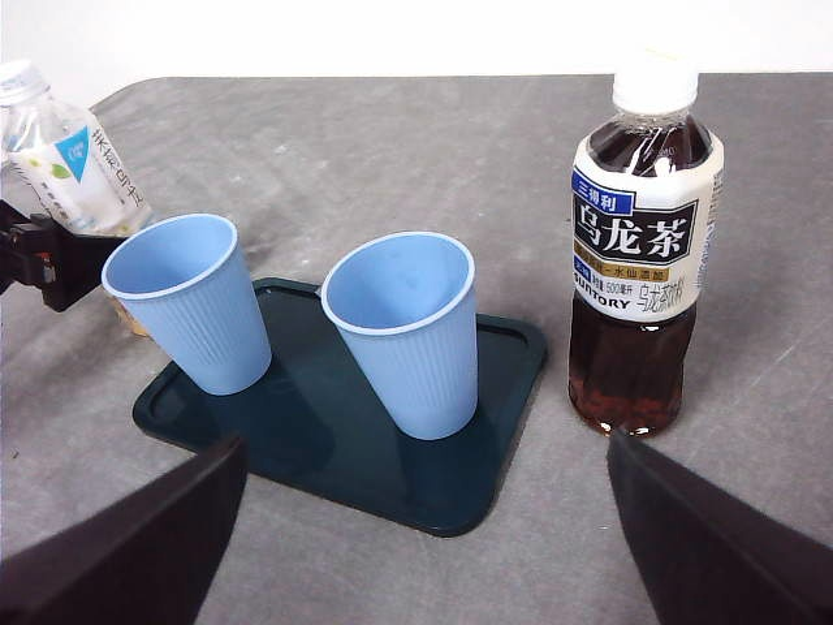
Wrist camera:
Prompt: Robot self-check: advance 14 cm in gripper direction; still short of the dark tray at (316, 429)?
Response: yep

Prompt: lateral delta fingertips to the dark tray at (316, 429)
(Unit: cm)
Response: 7 left

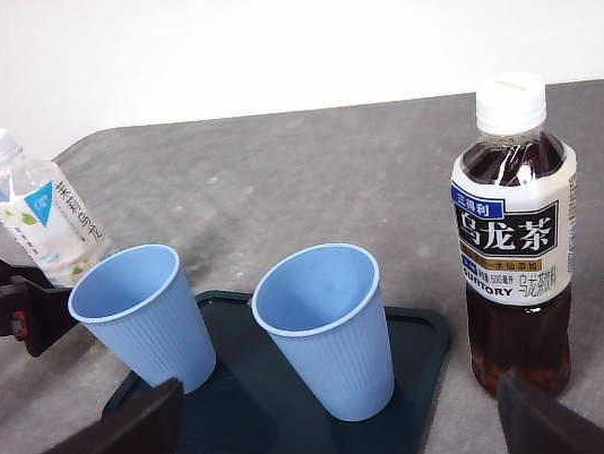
Prompt: Robot self-check: advance 7 cm in gripper direction; still short of the label at (516, 231)?
Response: yep

Prompt: lateral delta fingertips to the bottle at (514, 180)
(Unit: cm)
Response: 8 right

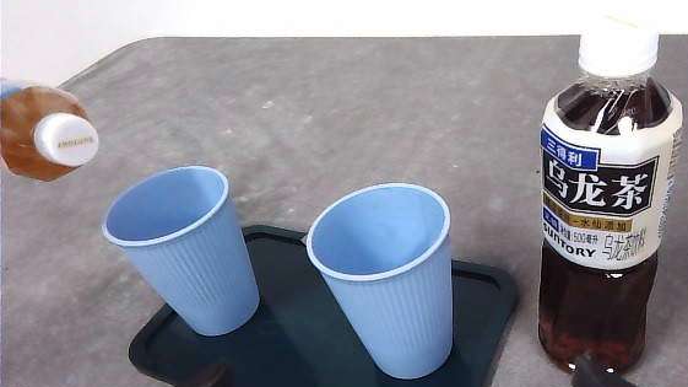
Prompt: Robot self-check: advance 7 cm in gripper direction; still short of the bottle at (611, 129)?
Response: yep

Prompt: lateral delta fingertips to the dark tray at (303, 371)
(Unit: cm)
Response: 7 left

